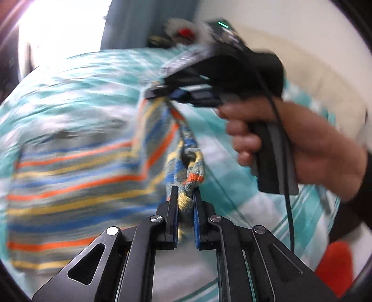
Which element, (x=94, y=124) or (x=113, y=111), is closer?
(x=94, y=124)

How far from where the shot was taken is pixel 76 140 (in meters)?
0.229

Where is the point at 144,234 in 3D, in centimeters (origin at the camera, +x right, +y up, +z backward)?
(-2.0, -4.1, -6.3)

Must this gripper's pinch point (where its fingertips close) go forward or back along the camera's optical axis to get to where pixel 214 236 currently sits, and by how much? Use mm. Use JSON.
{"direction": "back", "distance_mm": 63}

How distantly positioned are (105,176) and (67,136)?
0.143m

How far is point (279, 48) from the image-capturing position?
0.697 metres

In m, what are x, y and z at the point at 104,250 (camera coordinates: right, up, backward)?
(-0.037, -0.045, -0.047)

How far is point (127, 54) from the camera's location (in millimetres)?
895

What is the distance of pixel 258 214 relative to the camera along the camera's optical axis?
211 millimetres

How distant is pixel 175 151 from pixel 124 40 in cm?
215.5

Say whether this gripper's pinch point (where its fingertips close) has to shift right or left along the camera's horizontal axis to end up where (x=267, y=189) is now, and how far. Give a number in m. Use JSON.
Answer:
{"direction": "right", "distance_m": 0.084}

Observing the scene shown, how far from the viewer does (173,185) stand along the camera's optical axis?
4.76 inches

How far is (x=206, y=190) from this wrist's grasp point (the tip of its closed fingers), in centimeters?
11.5

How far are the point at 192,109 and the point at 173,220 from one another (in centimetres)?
39.1

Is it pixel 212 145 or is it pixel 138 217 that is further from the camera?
pixel 212 145

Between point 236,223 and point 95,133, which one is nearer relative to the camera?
point 236,223

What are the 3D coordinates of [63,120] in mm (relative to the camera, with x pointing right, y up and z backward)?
(-297, 81, -252)

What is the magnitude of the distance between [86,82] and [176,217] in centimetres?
59.3

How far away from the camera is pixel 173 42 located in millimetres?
1661

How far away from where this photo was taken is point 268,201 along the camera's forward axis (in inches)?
9.25

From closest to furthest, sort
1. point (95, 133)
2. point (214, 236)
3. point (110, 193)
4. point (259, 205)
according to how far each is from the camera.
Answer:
point (214, 236)
point (110, 193)
point (259, 205)
point (95, 133)

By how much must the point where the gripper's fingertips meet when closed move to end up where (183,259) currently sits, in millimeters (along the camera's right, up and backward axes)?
(-1, -93, -9)

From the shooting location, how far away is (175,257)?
0.460 feet

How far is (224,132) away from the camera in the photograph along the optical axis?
37.7 cm

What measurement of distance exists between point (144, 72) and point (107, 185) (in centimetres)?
59.6

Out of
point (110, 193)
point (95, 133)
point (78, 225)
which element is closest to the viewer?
point (78, 225)

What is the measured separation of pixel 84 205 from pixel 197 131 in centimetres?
28.9
